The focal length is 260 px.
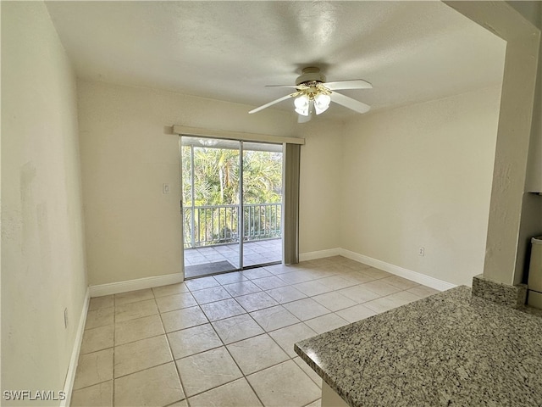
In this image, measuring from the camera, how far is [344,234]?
4637mm

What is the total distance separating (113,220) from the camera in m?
3.00

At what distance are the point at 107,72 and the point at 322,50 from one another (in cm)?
204

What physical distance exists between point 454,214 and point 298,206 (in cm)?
206

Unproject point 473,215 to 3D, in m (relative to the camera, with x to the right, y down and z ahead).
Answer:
(2.26, 0.14, 2.94)

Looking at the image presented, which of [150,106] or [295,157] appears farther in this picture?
[295,157]

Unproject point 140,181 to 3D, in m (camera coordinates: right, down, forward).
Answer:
(-1.53, -0.25, 3.09)

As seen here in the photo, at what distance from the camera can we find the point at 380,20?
1662 millimetres

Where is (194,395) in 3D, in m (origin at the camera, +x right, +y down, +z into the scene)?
(-0.48, 1.21, 1.66)

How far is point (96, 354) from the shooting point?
201cm

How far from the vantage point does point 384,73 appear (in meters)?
2.48

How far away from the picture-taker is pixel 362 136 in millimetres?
4176

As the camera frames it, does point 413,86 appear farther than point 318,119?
No

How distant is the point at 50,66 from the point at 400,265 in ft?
13.8

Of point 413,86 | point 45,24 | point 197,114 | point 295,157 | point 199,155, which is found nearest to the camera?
point 45,24

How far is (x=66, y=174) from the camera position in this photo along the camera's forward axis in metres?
2.01

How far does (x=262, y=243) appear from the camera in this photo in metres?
5.71

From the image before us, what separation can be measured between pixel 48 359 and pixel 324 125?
4.18 m

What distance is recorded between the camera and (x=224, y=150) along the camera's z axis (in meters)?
5.12

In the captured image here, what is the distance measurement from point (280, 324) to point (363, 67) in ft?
8.07

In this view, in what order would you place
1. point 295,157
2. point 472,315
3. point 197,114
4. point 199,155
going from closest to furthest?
1. point 472,315
2. point 197,114
3. point 295,157
4. point 199,155

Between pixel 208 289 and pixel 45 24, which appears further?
pixel 208 289

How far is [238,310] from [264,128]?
8.13 feet
